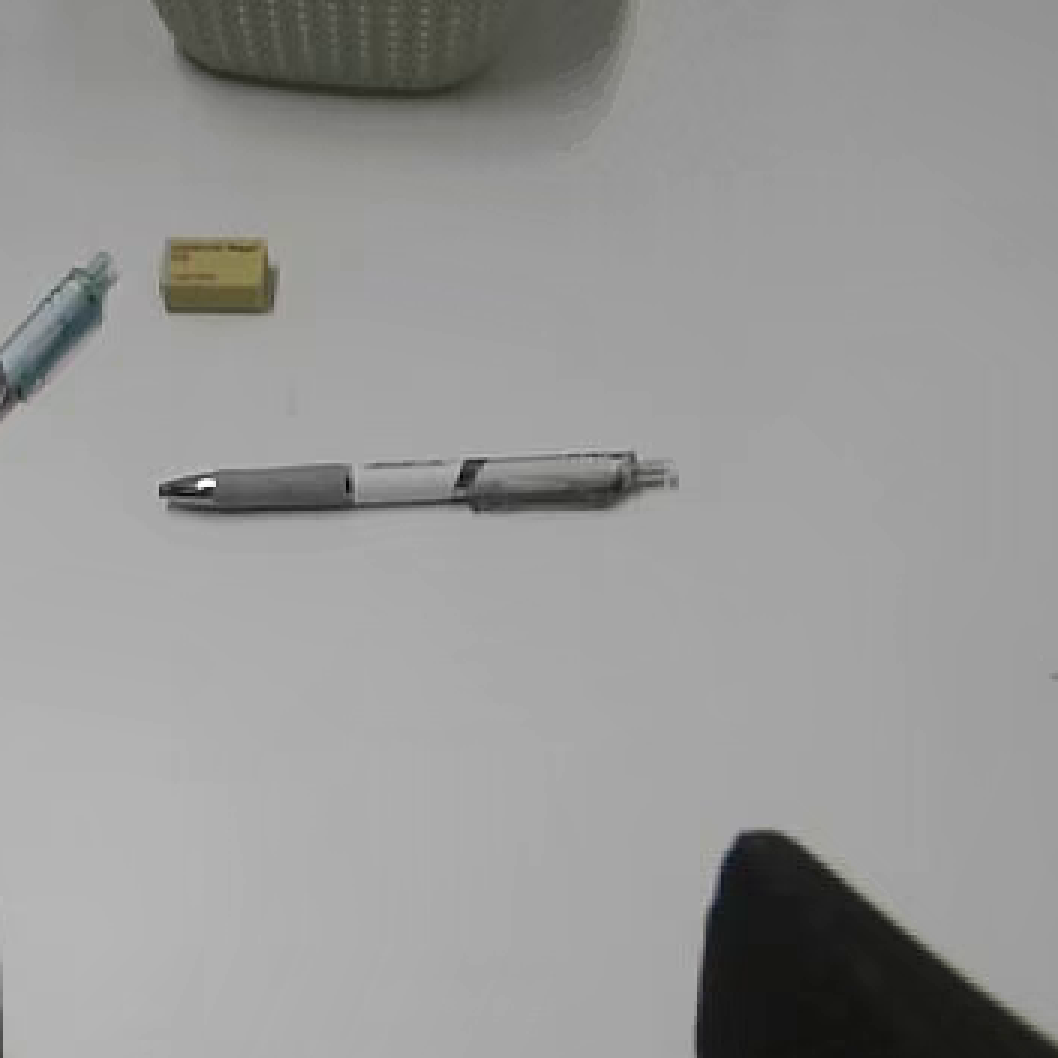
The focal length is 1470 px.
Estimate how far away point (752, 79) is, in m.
0.519
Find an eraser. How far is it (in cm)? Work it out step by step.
Position in the image: (214, 275)
Opposite edges: (163, 275), (269, 275)
Size in the image = 269 - 163 = 106 px
True size ≈ 3.2 cm
Distance = focal length * true size / size in the image = 1470 * 3.2 / 106 = 44.4 cm
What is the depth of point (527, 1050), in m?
0.335
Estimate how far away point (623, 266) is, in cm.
47.0
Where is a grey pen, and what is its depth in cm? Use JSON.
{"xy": [67, 314], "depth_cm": 45.2}
